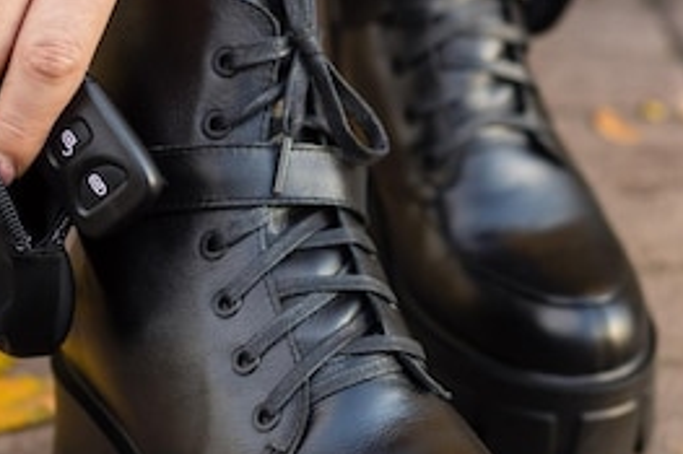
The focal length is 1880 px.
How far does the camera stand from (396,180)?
6.11ft

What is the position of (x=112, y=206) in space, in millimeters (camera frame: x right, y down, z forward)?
(-165, -15, 1367)

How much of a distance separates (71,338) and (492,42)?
0.56 meters

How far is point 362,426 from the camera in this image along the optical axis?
4.58ft

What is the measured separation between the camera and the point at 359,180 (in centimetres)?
153

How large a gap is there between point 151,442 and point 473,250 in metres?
0.43

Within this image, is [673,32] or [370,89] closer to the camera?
[370,89]

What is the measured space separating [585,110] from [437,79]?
0.80 m

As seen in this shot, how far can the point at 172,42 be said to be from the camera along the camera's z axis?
56.9 inches

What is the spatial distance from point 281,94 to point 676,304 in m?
0.79

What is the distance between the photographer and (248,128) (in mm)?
1449

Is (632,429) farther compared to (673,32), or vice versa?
(673,32)

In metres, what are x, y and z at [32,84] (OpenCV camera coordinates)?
(-0.21, -0.10, 1.32)

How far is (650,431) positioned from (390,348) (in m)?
0.44

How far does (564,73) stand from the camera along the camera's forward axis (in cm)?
274

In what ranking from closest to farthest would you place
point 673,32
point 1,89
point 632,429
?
point 1,89 → point 632,429 → point 673,32

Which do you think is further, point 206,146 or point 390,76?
point 390,76

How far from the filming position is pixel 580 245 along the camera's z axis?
177 centimetres

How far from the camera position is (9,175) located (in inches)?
54.5

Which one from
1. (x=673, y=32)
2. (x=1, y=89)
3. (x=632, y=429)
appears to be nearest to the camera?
(x=1, y=89)

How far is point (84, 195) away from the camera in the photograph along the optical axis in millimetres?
1376

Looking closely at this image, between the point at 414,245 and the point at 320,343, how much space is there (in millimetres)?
403

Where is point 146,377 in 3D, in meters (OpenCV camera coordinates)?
(-0.15, 0.12, 1.48)
